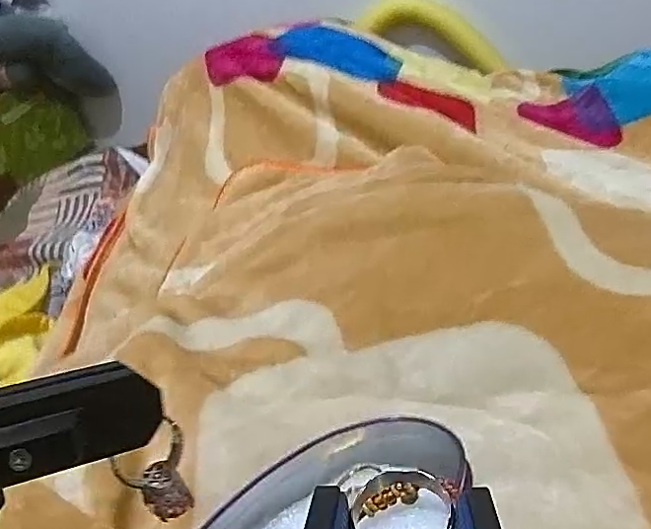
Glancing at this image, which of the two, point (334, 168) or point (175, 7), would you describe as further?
point (175, 7)

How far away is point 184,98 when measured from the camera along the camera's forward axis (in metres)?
0.670

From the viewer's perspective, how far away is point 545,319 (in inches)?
10.01

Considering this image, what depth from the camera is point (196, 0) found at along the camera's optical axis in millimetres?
1489

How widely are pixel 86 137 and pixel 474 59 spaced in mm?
1194

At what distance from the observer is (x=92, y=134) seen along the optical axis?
1852mm

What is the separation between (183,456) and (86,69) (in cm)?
165.3

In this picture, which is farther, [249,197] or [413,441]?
[249,197]

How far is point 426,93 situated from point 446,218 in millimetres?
360

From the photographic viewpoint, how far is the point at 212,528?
17.9cm

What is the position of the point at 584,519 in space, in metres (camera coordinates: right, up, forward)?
(0.086, -0.083, 0.177)

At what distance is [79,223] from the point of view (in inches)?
39.25

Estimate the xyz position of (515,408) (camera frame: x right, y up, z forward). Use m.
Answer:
(0.075, -0.056, 0.229)

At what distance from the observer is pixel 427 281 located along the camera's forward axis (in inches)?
11.28

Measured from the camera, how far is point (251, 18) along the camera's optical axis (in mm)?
1477

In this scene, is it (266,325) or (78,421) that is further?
(266,325)

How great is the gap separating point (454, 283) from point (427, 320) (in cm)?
2.3
